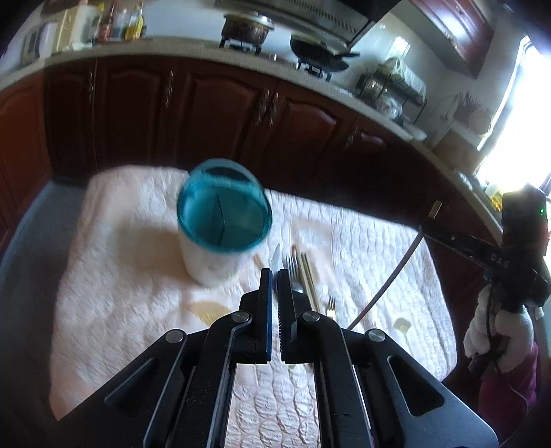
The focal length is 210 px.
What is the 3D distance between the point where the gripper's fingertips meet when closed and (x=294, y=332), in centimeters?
5.6

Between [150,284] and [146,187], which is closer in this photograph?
[150,284]

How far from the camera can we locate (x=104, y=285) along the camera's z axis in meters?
0.22

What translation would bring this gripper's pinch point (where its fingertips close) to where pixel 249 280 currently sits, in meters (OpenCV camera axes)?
(-0.036, 0.052, 0.198)

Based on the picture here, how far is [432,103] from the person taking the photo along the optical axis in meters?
1.10

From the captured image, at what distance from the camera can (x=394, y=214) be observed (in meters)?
1.07

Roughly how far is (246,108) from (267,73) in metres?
0.17

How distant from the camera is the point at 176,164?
35.57 inches

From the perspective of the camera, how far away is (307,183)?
1.09m

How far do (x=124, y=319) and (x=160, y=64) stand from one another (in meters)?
0.84

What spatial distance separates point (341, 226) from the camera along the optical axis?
0.45 meters

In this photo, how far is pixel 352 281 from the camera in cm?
40.3

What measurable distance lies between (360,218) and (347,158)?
25.04 inches

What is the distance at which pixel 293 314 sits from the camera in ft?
0.27

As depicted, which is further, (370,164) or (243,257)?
(370,164)

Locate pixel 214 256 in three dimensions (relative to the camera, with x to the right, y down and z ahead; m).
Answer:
(-0.063, 0.034, 0.223)

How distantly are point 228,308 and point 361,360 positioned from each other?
0.814ft

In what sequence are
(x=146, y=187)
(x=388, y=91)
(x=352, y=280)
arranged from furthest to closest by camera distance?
(x=388, y=91) > (x=352, y=280) > (x=146, y=187)

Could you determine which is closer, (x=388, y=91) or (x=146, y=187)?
(x=146, y=187)

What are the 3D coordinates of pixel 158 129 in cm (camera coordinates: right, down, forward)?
(-49.1, -41.4, 75.7)

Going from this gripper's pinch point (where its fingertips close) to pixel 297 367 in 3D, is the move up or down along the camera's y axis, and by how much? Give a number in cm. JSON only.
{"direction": "down", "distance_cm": 16.5}

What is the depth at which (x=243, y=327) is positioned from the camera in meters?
0.07

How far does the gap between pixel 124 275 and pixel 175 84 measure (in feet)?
2.46

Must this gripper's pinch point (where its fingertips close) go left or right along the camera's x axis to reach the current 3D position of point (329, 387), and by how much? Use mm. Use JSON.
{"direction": "right", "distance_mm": 17}

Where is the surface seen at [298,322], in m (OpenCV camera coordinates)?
(0.011, 0.039, 0.079)

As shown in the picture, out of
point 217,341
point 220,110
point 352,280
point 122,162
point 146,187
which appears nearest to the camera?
point 217,341

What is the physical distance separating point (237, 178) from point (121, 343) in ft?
0.89
